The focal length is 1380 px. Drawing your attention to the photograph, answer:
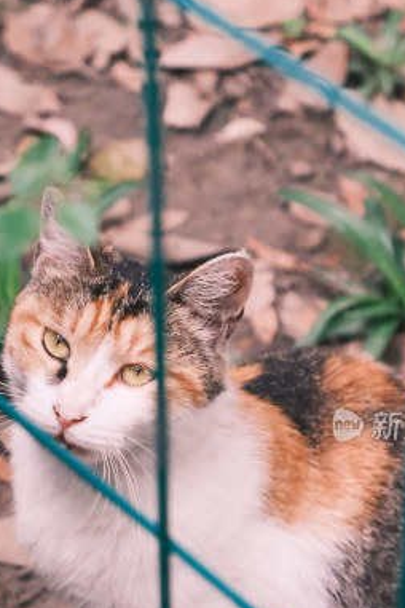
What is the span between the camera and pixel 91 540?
7.20ft

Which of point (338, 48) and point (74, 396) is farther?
point (338, 48)

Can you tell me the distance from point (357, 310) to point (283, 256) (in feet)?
1.02

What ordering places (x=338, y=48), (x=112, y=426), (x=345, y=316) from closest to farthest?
(x=112, y=426)
(x=345, y=316)
(x=338, y=48)

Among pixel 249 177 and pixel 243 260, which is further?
pixel 249 177

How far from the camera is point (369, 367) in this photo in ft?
8.20

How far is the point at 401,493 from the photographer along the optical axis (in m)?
2.34

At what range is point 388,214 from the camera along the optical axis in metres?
3.46

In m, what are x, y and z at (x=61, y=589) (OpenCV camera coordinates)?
(-0.23, 0.47, 2.26)

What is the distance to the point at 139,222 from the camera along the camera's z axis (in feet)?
11.6

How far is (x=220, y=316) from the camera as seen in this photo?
2.22 meters

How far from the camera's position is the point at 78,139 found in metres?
3.45

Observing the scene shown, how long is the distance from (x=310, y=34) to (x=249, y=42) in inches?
109

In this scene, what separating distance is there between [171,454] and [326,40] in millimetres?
2080

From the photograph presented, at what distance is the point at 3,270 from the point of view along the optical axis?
3.01 metres

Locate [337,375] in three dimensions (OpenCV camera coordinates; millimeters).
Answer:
(240, 128, 2472)

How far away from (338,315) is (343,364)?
2.60 feet

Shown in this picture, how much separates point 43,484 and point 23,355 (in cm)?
21

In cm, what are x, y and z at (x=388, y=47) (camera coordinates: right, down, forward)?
(50, -69, 385)

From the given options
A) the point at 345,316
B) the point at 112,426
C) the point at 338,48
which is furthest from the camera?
the point at 338,48

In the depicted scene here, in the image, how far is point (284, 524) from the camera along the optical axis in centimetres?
228

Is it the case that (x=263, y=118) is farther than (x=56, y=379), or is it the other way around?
(x=263, y=118)

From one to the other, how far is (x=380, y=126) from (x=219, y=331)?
103 centimetres
